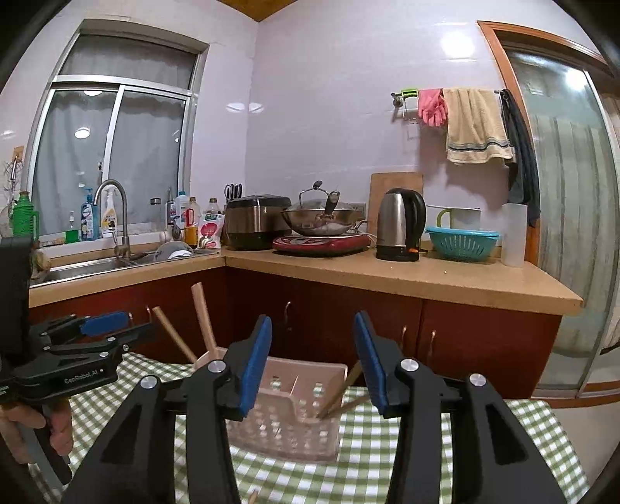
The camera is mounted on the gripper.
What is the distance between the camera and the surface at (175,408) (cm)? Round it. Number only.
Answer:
6
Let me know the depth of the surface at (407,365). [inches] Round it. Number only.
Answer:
3
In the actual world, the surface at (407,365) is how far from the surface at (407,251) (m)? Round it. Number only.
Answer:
0.68
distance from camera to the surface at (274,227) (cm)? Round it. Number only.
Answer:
102
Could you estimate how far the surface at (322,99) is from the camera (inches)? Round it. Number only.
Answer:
46
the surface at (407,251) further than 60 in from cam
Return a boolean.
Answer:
false
